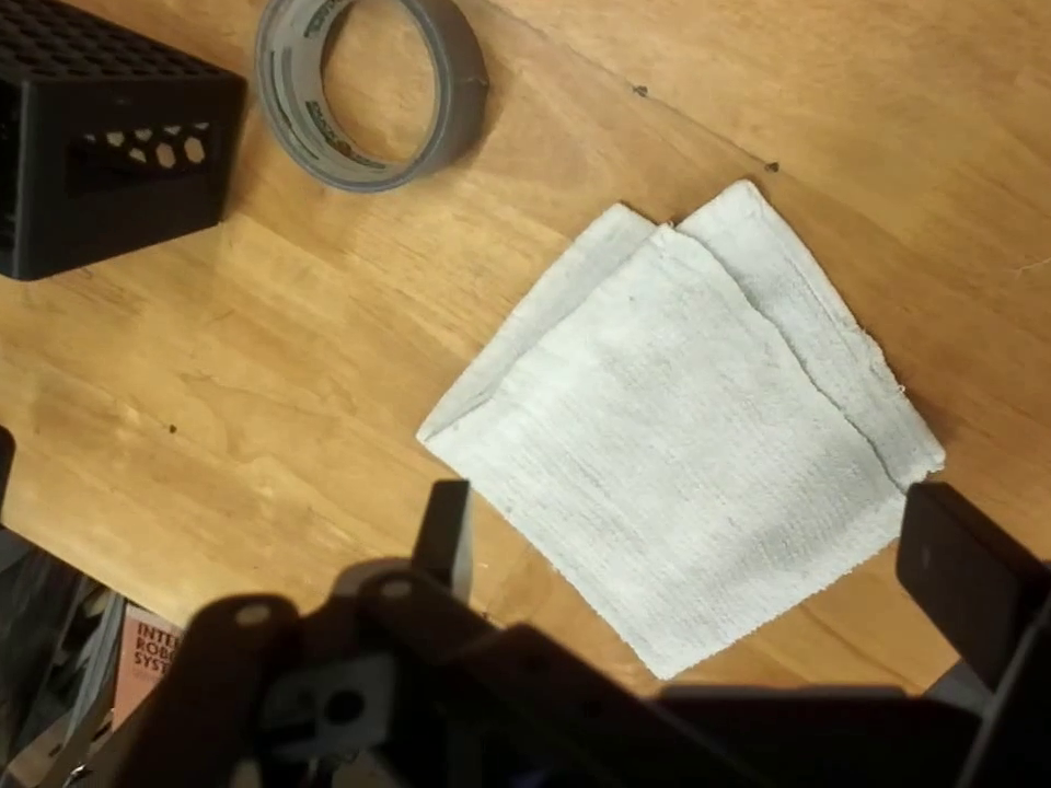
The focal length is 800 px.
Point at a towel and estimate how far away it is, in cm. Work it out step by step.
Pixel: (678, 423)
Edge pixels: (546, 273), (846, 572)
Size in the image = √((846 - 546)² + (572 - 273)²) = 424 px
Actual size ≈ 21.5 cm
Depth = focal length · actual size / size in the image = 800 · 21.5 / 424 = 40.6 cm
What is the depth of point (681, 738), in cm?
7.7
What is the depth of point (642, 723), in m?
0.081
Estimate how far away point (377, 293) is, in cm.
43.5
